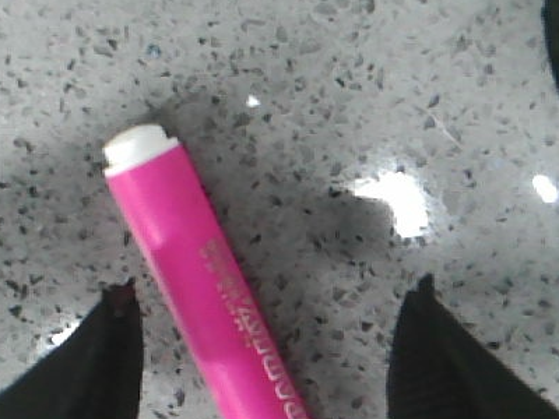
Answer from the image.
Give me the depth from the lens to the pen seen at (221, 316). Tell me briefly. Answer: Roughly 130 millimetres from the viewpoint.
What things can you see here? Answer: I can see a pink pen-like stick with a white end, a speckled grey surface, dark gripper fingers at the bottom, and part of something black at the upper right.
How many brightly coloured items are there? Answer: There is one.
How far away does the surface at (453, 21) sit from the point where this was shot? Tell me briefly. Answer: 135 millimetres or so.
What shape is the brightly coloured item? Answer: It is long, straight and narrow, like a stick.
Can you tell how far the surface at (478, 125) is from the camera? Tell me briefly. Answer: About 139 millimetres.
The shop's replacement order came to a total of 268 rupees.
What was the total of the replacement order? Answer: 268 rupees
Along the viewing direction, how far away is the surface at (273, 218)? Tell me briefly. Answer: Looks like 140 millimetres.
